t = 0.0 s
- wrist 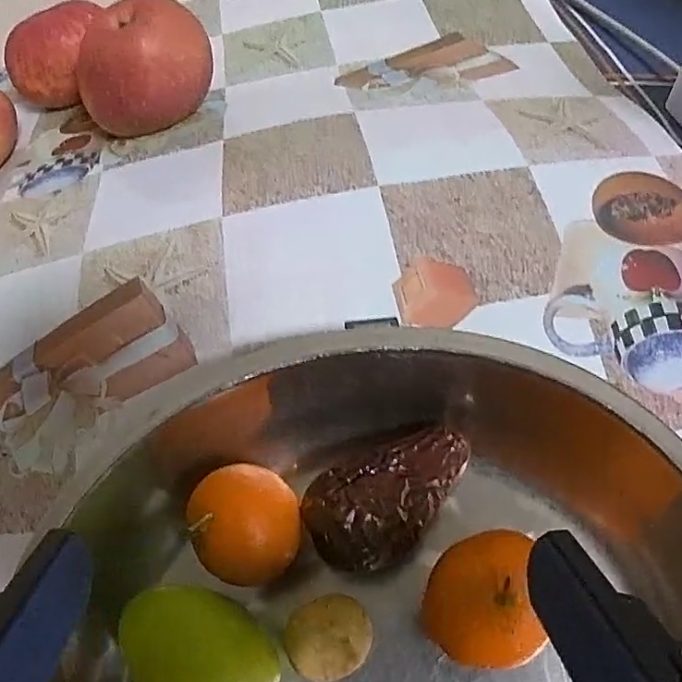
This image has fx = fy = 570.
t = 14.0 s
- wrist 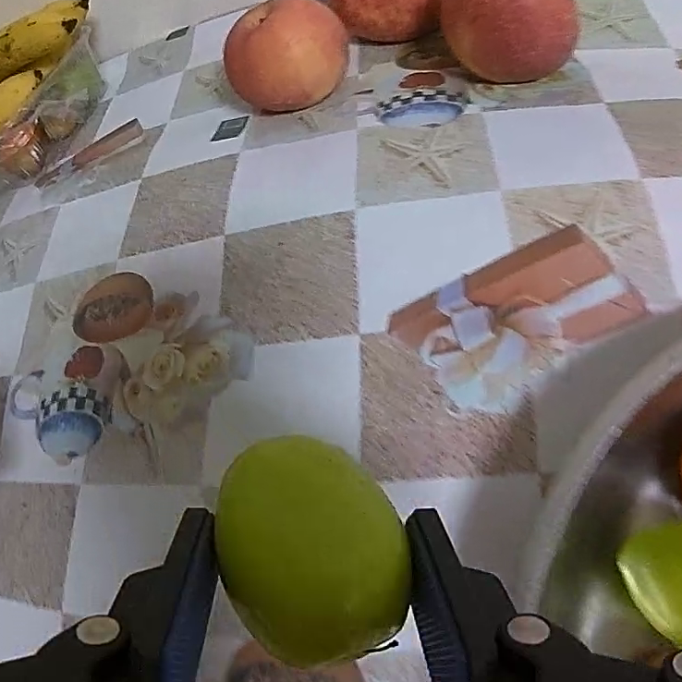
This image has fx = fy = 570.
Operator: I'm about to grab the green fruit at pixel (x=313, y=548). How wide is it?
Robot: 3.7 centimetres
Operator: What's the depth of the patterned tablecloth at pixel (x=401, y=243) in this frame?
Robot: About 24.1 centimetres.
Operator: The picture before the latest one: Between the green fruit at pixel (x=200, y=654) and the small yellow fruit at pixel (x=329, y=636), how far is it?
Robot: About 3.6 centimetres apart.
